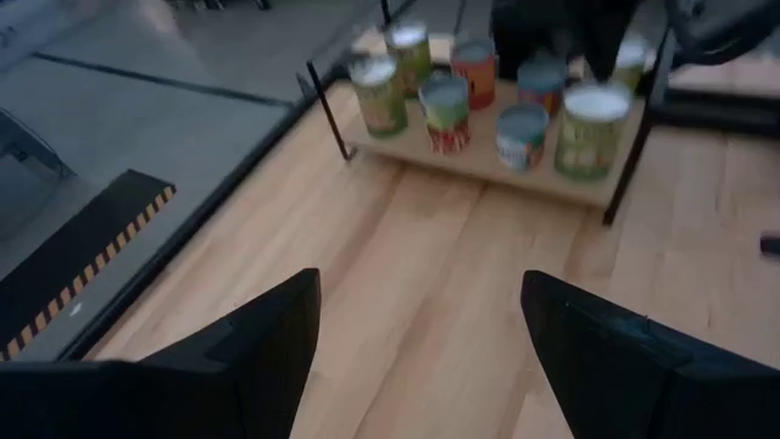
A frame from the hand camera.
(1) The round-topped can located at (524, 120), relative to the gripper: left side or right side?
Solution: right
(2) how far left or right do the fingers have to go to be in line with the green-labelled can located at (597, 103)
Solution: 8.2in right
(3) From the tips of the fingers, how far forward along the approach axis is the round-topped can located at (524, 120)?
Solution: approx. 16.2in
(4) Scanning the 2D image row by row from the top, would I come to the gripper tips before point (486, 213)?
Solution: no
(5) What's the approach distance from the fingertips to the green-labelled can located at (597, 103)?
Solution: approx. 13.6in
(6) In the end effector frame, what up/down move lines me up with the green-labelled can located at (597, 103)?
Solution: 1.3in up
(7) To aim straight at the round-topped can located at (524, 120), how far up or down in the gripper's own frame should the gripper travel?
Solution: 0.4in up
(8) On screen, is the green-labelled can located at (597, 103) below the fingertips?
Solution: no
